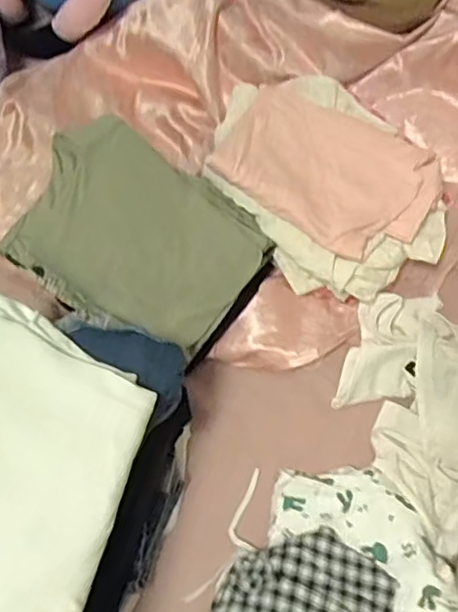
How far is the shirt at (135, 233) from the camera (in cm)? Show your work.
Edge pixels: (52, 142), (250, 281)
Actual size ≈ 30.4 cm
Size in pixels = √((250 - 52)² + (281 - 142)²) = 242 px
Focal length ≈ 580 px
Distance = focal length × actual size / size in pixels = 580 × 30.4 / 242 = 72.9 cm
